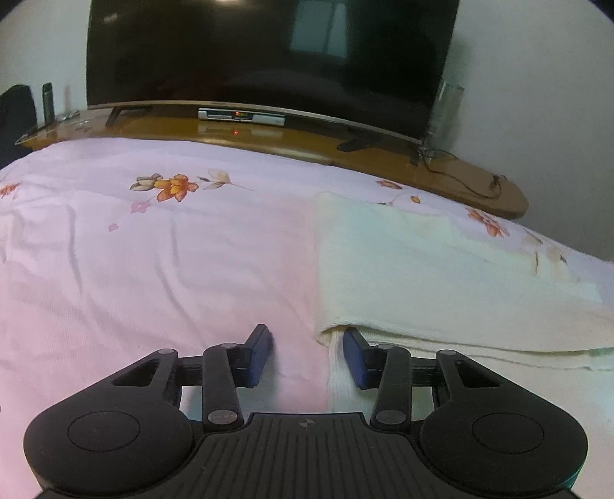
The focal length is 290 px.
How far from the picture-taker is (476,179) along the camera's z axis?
797mm

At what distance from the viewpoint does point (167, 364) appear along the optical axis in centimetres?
8.5

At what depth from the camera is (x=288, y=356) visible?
0.150m

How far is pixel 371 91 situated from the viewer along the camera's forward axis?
675mm

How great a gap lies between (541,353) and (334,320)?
186 millimetres

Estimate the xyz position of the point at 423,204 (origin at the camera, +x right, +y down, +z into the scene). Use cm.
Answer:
(14.7, -7.6, 33.3)

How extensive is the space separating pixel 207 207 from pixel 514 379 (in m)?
0.287

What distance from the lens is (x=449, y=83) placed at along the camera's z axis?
0.709 metres

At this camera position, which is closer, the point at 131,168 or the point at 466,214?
the point at 131,168

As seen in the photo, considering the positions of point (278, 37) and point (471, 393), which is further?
point (278, 37)

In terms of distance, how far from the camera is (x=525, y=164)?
89.9 centimetres

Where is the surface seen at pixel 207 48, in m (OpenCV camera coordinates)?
(-0.286, -0.636, 0.629)

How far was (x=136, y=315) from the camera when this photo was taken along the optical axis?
0.149 m

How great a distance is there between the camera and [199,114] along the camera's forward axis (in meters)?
0.771

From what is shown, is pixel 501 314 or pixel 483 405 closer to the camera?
pixel 483 405

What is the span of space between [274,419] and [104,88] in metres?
1.179

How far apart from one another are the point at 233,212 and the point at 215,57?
0.718 metres

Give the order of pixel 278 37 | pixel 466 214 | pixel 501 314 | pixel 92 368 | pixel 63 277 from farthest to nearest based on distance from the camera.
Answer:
pixel 278 37, pixel 466 214, pixel 501 314, pixel 63 277, pixel 92 368

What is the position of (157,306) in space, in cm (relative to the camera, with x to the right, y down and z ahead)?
(-9.0, 2.5, 15.7)

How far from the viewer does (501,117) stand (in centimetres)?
81.7

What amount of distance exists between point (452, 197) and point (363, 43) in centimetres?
47.5

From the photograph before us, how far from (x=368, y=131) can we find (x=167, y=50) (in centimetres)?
68.6

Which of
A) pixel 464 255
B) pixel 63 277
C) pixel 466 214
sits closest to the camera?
pixel 63 277
